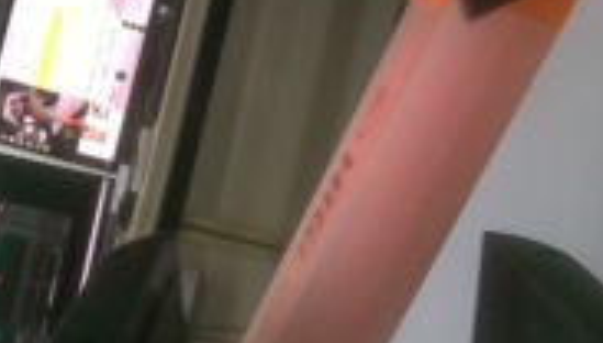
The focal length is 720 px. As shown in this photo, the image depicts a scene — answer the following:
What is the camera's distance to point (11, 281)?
1756 millimetres

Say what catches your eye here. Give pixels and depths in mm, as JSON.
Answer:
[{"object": "highlighter", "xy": [370, 229], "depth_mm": 90}]

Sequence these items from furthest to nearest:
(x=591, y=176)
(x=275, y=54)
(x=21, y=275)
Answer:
(x=21, y=275) > (x=275, y=54) > (x=591, y=176)

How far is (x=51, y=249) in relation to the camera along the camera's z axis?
1.797 m

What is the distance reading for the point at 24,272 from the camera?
1.770 m

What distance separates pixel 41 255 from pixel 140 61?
56.2 cm

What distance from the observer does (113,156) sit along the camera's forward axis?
1.818 metres

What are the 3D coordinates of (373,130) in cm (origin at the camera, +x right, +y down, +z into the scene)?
(0.9, -0.5, 9.2)

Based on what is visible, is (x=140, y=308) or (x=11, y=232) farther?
(x=11, y=232)

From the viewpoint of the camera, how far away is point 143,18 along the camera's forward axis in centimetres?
186.5

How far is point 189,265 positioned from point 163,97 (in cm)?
38.9

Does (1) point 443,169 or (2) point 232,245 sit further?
(2) point 232,245

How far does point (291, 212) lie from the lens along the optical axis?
1599mm

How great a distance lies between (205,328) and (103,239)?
0.504 m

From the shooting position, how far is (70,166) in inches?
70.40

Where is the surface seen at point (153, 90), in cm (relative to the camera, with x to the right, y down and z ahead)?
(-37.1, -19.8, 178.1)

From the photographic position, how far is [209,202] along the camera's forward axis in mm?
1547

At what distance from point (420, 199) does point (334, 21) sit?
1.645m
